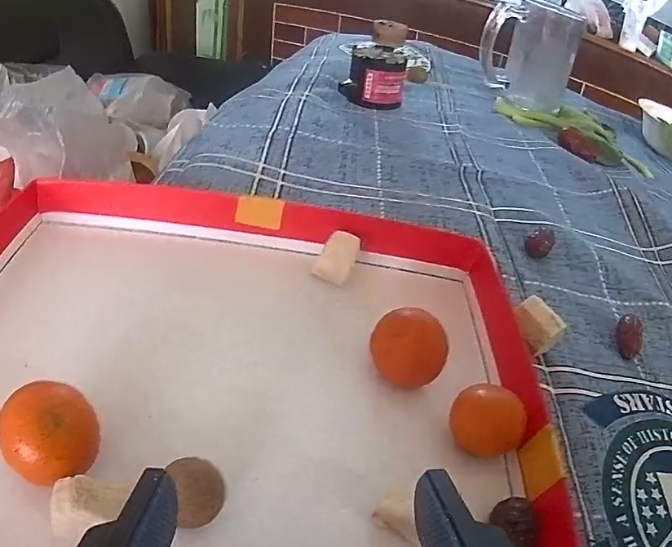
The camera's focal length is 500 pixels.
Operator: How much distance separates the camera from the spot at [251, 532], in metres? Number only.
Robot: 0.147
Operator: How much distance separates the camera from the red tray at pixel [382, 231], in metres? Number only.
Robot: 0.274
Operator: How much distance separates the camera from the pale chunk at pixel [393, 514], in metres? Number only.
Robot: 0.156
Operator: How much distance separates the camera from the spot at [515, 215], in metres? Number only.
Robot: 0.364
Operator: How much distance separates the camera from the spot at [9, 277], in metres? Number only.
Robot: 0.219
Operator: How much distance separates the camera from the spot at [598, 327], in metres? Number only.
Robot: 0.279
